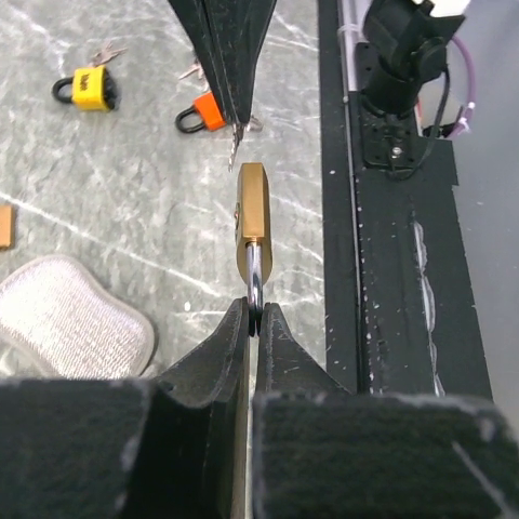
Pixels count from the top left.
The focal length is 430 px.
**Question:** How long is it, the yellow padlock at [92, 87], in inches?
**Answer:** Approximately 2.9 inches.

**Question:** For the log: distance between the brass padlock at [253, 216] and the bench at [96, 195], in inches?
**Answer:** Approximately 14.3 inches.

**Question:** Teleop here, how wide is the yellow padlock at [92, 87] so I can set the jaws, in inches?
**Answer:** Approximately 2.0 inches.

